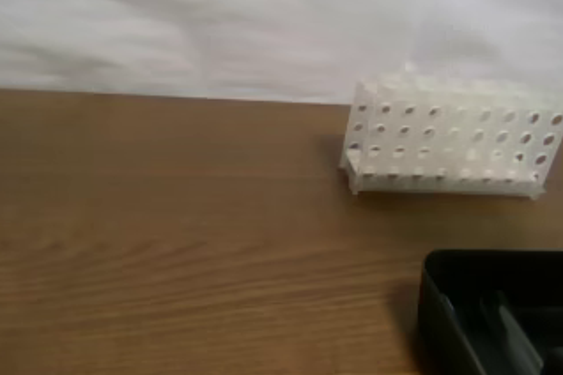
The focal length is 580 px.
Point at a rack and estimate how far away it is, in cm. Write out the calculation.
Position in the image: (459, 133)
Opposite edges: (458, 192), (460, 82)
Size in pixels = √((460 - 458)² + (192 - 82)²) = 110 px
Real size ≈ 9.8 cm
Depth = focal length × real size / size in pixels = 580 × 9.8 / 110 = 51.7 cm
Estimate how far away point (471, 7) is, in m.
0.627
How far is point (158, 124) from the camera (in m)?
0.571
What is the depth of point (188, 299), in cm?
36.5
